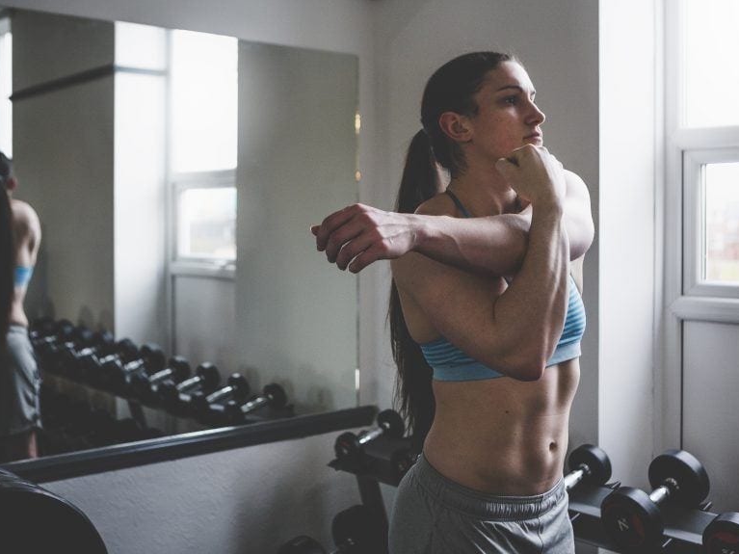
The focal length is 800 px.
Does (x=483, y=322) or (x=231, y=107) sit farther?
(x=231, y=107)

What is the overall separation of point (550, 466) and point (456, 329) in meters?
0.33

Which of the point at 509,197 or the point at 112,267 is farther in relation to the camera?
the point at 112,267

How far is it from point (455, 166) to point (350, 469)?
4.16 ft

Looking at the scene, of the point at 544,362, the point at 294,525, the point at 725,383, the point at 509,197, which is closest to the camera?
the point at 544,362

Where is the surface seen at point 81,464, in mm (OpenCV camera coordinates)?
(-774, 505, 2122)

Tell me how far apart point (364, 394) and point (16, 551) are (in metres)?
1.48

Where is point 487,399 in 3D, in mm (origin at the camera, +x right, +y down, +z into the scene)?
(190, 198, 1290)

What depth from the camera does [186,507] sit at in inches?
91.8

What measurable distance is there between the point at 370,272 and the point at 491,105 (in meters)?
1.52

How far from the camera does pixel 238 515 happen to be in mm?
2449

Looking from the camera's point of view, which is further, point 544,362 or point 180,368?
point 180,368

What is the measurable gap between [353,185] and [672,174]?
104 centimetres

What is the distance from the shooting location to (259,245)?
8.70 ft

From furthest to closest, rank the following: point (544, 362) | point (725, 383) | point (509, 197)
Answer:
point (725, 383)
point (509, 197)
point (544, 362)

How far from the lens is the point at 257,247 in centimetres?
265

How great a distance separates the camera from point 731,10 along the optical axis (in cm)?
220

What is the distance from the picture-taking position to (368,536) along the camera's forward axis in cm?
230

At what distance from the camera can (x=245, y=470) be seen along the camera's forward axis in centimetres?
247

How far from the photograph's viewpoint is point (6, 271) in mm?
2073

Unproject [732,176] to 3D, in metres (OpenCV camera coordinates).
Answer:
(1.00, -0.27, 2.21)

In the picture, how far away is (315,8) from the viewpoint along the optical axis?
2678mm

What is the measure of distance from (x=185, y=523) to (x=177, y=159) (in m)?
1.09
